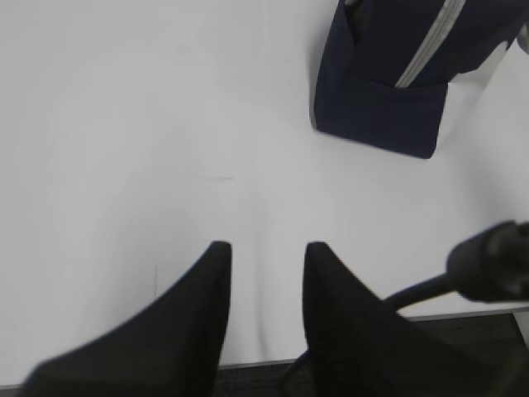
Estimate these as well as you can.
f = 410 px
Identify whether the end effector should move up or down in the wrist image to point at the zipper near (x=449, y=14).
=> up
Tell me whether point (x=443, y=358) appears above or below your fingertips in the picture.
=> below
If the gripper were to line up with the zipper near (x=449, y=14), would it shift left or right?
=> right
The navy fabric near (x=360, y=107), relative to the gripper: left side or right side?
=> right
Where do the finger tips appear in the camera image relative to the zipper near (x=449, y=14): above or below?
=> below
